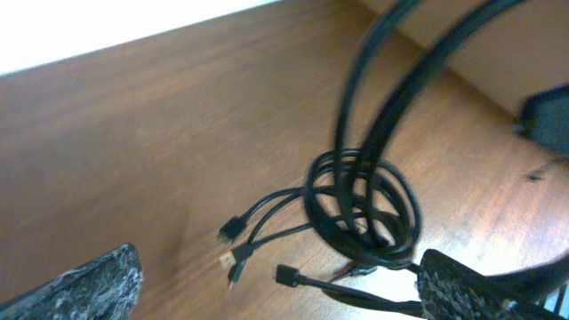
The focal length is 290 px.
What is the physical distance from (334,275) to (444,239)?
0.197 m

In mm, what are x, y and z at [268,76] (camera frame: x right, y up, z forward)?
(-32, 161, 551)

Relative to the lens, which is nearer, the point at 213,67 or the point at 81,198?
the point at 81,198

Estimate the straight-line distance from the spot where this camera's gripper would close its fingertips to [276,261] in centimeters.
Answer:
29.0

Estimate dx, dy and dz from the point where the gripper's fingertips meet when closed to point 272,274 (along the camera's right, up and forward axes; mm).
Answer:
(-15, -108, 265)

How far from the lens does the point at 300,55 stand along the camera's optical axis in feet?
1.996

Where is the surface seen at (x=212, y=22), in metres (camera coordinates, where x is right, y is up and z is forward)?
(-0.150, 0.288, 0.599)

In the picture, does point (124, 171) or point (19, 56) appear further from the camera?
point (19, 56)

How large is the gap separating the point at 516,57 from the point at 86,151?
845 millimetres

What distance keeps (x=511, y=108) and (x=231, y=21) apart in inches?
26.82

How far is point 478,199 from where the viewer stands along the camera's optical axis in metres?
0.509

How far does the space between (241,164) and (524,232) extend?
0.498 m

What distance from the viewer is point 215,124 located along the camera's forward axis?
462mm

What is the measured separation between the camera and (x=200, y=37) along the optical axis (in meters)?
0.565

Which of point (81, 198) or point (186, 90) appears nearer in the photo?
point (81, 198)

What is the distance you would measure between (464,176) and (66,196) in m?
0.629

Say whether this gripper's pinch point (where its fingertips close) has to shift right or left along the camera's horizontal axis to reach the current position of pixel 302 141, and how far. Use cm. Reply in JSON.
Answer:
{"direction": "right", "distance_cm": 3.1}

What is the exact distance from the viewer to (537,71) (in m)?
0.617

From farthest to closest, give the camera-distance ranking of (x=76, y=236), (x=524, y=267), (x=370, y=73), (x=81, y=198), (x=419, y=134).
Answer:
(x=370, y=73), (x=419, y=134), (x=524, y=267), (x=81, y=198), (x=76, y=236)

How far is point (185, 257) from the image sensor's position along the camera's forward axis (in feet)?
1.135

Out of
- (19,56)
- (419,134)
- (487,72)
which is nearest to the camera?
(19,56)

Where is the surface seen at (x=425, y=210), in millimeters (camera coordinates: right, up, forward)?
(229, -81, 469)

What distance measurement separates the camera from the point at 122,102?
1.452ft

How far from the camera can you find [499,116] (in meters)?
0.667

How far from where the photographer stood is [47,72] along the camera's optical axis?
441 millimetres

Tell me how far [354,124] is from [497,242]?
0.305 metres

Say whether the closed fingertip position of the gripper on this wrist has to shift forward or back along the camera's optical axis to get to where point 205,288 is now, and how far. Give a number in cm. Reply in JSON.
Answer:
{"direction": "forward", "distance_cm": 23.8}
